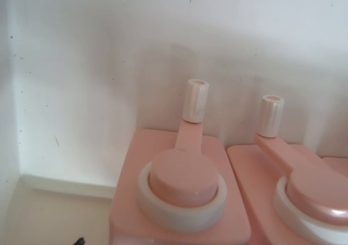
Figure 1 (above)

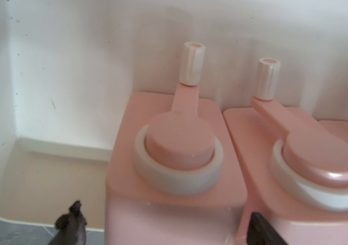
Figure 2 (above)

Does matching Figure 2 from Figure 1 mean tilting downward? yes
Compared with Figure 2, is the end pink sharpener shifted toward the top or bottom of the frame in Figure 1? bottom
